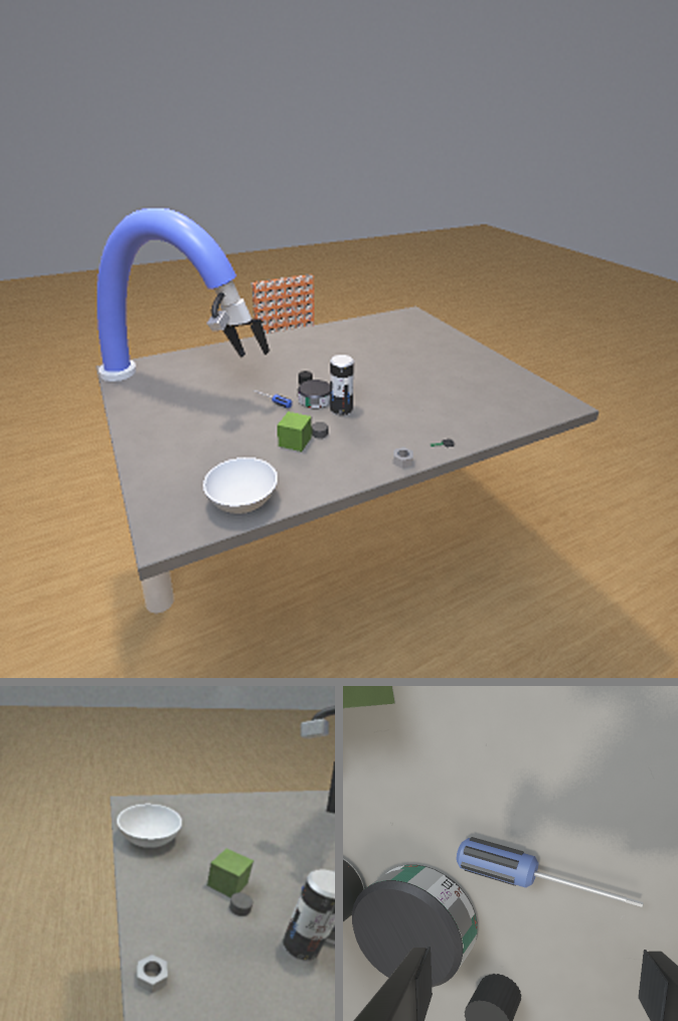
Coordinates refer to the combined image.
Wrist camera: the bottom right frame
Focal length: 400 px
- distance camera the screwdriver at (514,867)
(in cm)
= 24.1
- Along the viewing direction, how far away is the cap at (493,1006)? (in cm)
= 27.6
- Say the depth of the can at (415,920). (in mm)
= 261
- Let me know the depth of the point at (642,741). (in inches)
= 8.4
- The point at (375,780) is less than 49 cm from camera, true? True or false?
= True
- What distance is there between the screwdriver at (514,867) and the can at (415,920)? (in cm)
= 7.6
